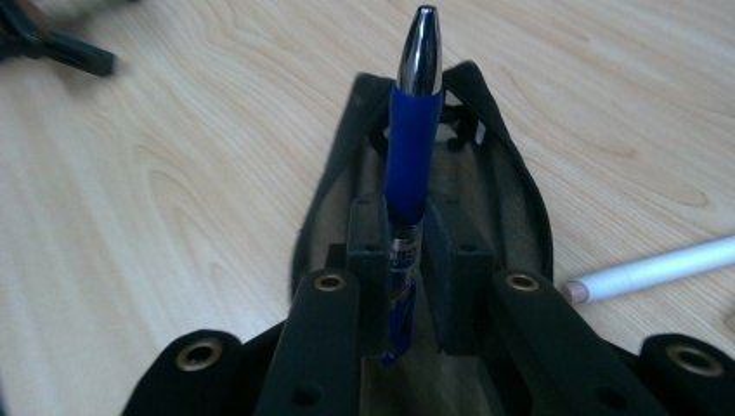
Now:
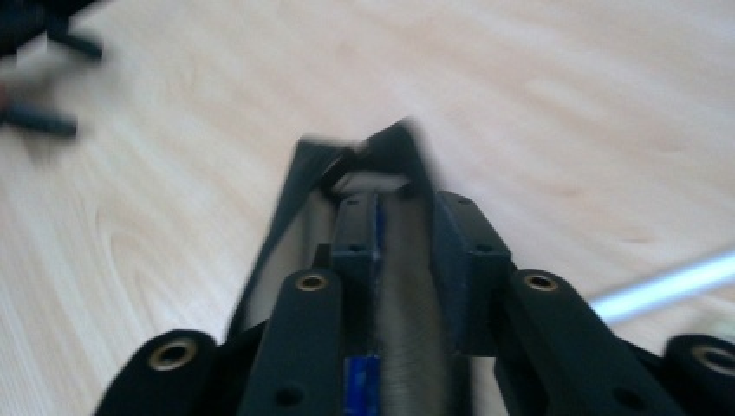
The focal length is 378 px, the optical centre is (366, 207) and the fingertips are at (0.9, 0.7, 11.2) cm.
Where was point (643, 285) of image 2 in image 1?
[699, 250]
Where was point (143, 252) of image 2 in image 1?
[180, 188]
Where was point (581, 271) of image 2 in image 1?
[635, 233]
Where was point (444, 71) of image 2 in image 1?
[501, 23]
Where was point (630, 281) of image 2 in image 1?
[686, 246]
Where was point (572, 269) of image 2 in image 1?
[626, 231]
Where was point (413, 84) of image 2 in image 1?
[468, 33]
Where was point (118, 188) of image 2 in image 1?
[156, 125]
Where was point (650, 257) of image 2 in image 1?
[710, 221]
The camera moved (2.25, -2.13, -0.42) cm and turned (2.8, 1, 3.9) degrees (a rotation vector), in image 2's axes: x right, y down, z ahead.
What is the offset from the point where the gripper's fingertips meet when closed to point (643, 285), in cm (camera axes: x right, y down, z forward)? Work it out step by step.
Match in image 1: (699, 250)
Lens distortion: small
Without the rotation = (699, 250) rotated by (-2.8, -1, -3.9) degrees = (692, 246)
Disparity in x = 692 - 643 = 49 px
Pixels from centre = 692 - 366 = 326 px
Depth = (focal length * move right - pixels from centre * move ahead) / disparity = (378 * 2.25 - 326 * (-0.42)) / 49 = (850.5 - (-136.92)) / 49 = 987.42 / 49 = 20.2 cm
Right of the camera ≈ 15.0 cm
Down from the camera ≈ 4.2 cm
From the fingertips = (right, down, depth) - fingertips = (15.0, 4.2, 20.2) - (0.9, 0.7, 11.2) = (14.1, 3.5, 9.0) cm
Between the fingers? no
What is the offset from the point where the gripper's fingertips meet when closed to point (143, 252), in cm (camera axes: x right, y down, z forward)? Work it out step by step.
Match in image 1: (180, 188)
Lens distortion: small
Without the rotation = (180, 188) rotated by (-2.8, -1, -3.9) degrees = (172, 219)
Disparity in y = 219 - 252 = -33 px
Pixels from centre = 219 - 207 = 12 px
Depth = (focal length * move down - pixels from centre * move ahead) / disparity = (378 * (-2.13) - 12 * (-0.42)) / (-33) = (-805.14 - (-5.04)) / (-33) = -800.1 / (-33) = 24.2 cm
Right of the camera ≈ -14.5 cm
Down from the camera ≈ 2.9 cm
From the fingertips = (right, down, depth) - fingertips = (-14.5, 2.9, 24.2) - (0.9, 0.7, 11.2) = (-15.4, 2.2, 13.0) cm
Between the fingers? no
